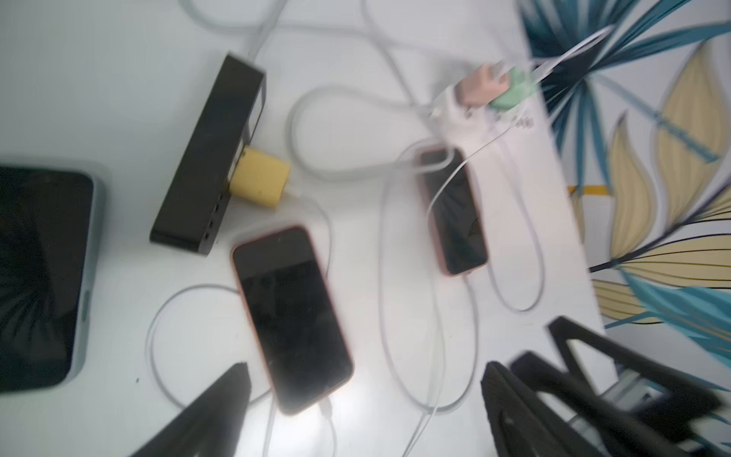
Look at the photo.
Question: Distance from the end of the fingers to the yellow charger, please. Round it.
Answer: 18cm

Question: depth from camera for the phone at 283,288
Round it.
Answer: 24cm

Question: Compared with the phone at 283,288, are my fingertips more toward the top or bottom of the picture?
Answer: bottom

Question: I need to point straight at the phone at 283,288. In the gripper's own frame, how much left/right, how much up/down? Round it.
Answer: left: 8cm, then down: 7cm

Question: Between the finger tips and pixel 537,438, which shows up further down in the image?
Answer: pixel 537,438

